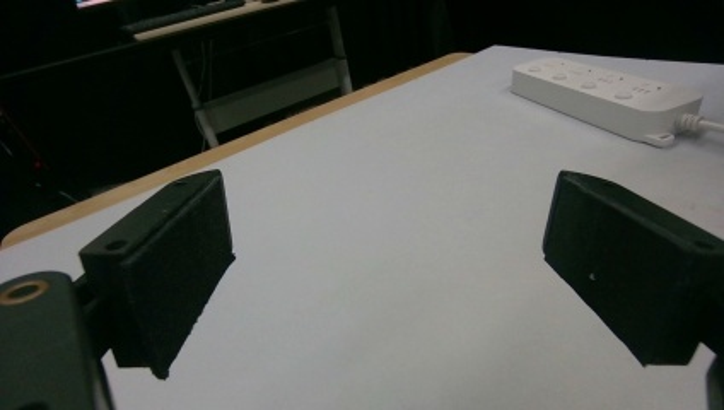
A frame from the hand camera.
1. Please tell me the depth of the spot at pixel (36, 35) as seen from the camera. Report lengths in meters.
1.084m.
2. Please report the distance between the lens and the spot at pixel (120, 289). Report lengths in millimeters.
62mm.
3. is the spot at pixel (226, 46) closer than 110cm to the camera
No.
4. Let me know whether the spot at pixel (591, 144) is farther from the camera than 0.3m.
Yes.
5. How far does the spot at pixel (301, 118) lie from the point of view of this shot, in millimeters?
579mm.
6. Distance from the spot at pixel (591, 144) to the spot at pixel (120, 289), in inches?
16.1in.
